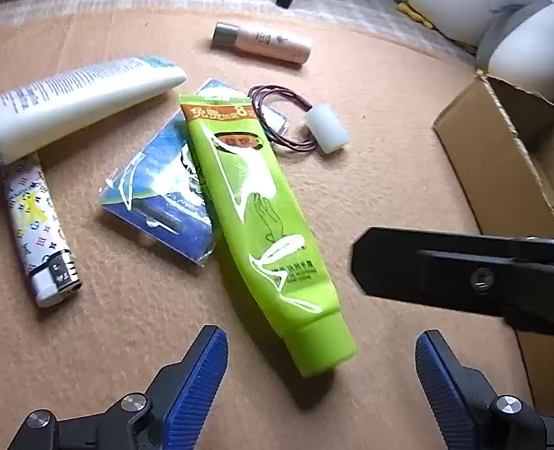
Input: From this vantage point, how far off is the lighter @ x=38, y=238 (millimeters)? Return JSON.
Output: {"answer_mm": 134}
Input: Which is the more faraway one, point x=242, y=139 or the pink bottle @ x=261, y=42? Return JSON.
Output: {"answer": "pink bottle @ x=261, y=42"}
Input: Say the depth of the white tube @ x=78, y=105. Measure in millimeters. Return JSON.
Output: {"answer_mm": 151}
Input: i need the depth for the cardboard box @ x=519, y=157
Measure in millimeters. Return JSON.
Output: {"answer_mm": 182}
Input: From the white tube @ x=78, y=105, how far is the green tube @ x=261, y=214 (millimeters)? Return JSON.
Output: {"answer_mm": 110}
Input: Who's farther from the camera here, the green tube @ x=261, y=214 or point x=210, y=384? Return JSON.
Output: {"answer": "green tube @ x=261, y=214"}
